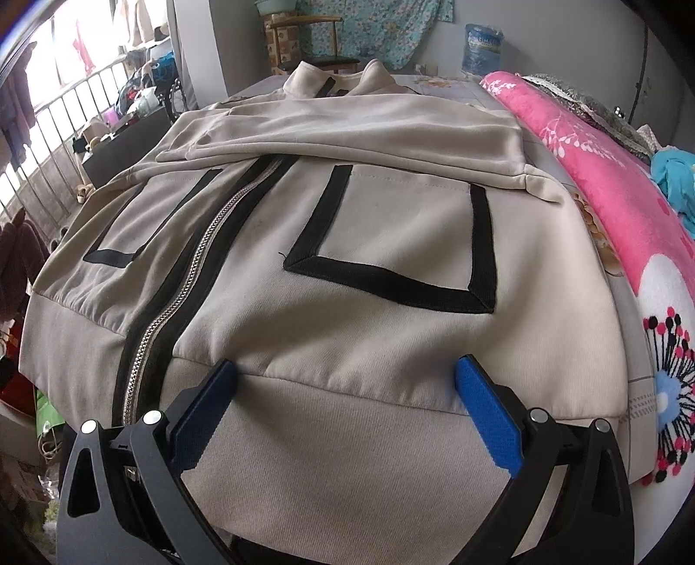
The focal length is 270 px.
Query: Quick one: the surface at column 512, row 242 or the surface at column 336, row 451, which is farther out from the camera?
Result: the surface at column 512, row 242
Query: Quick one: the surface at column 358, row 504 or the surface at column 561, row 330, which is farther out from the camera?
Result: the surface at column 561, row 330
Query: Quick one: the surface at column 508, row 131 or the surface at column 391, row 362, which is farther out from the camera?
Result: the surface at column 508, row 131
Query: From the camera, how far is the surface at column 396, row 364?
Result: roughly 10.6 cm
